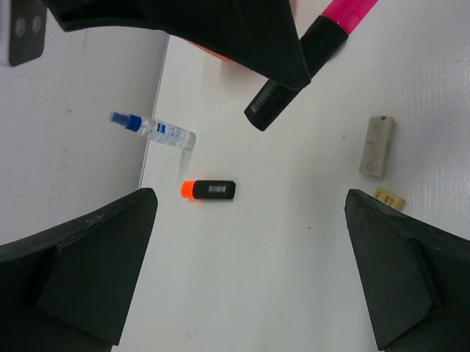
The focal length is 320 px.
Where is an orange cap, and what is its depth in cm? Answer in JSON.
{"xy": [188, 185], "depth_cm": 45.6}
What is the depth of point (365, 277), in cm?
12.3
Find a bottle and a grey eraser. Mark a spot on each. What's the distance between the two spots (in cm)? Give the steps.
Bottle: pixel (163, 133), depth: about 46.4 cm
Grey eraser: pixel (381, 129), depth: about 27.5 cm
Offset across the image: about 24.9 cm
Depth offset = 46.4 - 27.5 = 18.9 cm
Distance = sqrt(offset across the image^2 + depth offset^2) = sqrt(24.9^2 + 18.9^2) = 31.3 cm
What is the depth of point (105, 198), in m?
0.62
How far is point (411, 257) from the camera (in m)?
0.09
